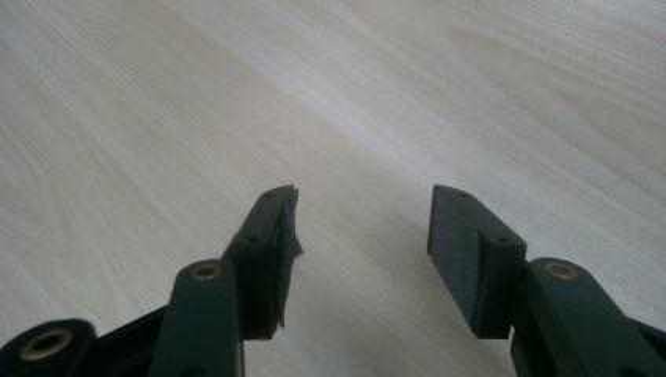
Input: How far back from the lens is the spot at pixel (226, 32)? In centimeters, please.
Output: 18
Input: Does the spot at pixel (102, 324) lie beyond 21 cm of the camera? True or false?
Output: false
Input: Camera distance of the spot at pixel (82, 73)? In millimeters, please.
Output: 195
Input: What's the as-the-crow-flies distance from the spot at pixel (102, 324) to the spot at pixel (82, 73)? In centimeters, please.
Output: 14
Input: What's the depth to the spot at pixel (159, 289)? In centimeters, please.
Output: 15
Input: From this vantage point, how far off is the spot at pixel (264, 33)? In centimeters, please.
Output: 17
